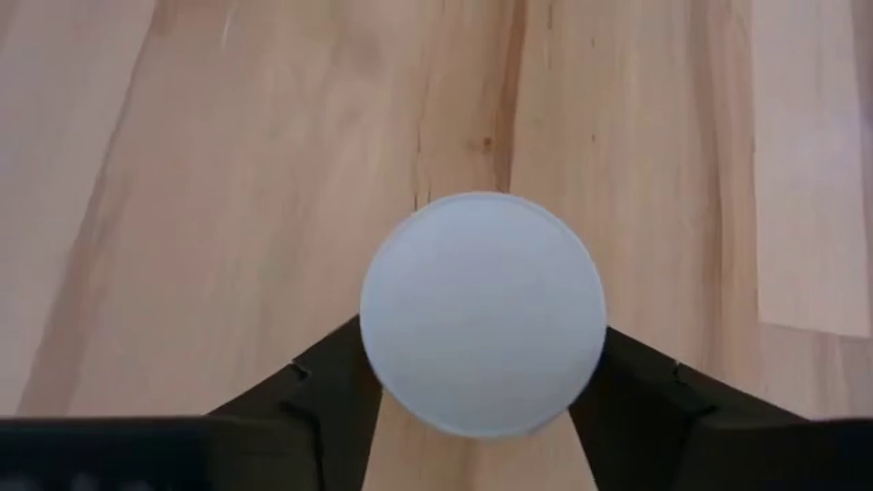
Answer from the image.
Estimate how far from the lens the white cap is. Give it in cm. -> 7.9cm.
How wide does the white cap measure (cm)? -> 4.4cm.
